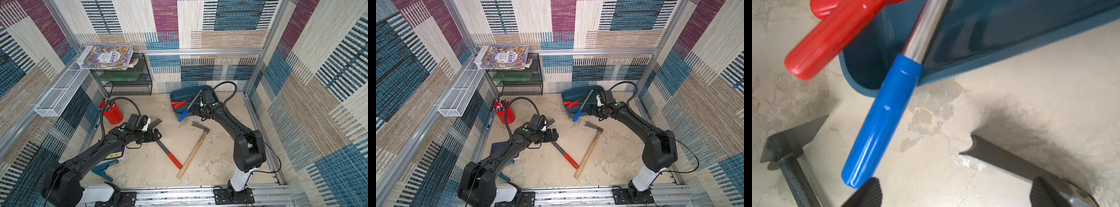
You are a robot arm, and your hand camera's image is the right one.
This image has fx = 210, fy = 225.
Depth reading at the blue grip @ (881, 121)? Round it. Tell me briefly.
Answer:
It's 17 cm away.
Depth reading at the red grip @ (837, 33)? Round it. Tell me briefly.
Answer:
It's 17 cm away.
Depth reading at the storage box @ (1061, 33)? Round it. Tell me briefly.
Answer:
It's 15 cm away.
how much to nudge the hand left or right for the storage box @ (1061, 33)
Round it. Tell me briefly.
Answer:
Best guess: 8 cm right.
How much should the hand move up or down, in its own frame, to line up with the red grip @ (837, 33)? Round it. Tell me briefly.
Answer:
Moving 4 cm up aligns it.
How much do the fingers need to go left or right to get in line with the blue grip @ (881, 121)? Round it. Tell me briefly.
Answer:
Something like 6 cm left.
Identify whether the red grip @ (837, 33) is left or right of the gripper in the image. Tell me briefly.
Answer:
Going by the photo, left.
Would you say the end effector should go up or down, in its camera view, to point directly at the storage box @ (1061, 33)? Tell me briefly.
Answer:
I'd say up.
